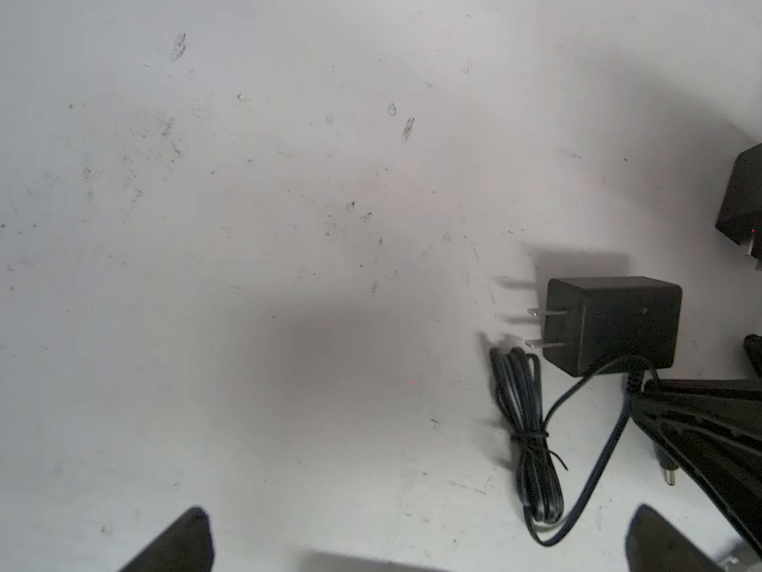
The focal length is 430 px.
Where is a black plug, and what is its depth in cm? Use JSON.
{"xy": [607, 315], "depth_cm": 17.4}
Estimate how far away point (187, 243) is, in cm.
16.3
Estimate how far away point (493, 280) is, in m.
0.193
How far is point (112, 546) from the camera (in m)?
0.140
